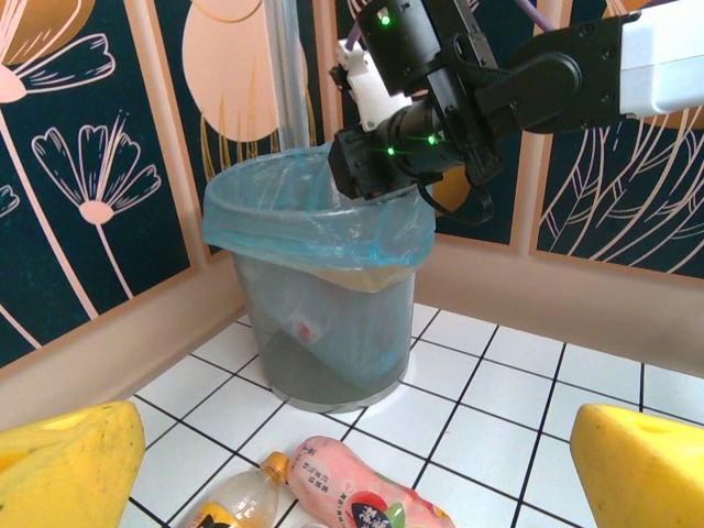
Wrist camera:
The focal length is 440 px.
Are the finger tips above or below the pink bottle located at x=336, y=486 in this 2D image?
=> Above.
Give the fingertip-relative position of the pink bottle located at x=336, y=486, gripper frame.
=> Left by 2 cm, down by 29 cm and forward by 20 cm.
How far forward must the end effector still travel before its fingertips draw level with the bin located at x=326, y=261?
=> 30 cm.
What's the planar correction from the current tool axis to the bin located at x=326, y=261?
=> Left by 3 cm and down by 10 cm.
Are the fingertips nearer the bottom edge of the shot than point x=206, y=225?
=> Yes.
